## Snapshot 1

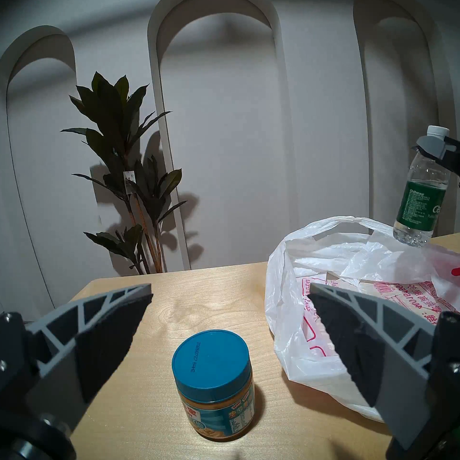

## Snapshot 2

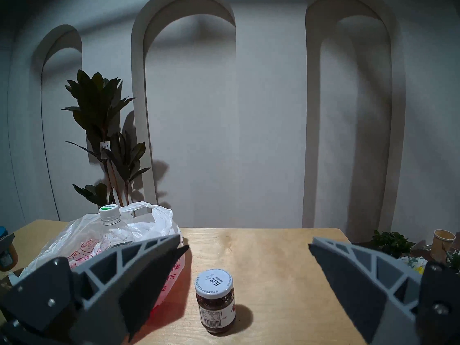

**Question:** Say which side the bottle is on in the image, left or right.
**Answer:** Left.

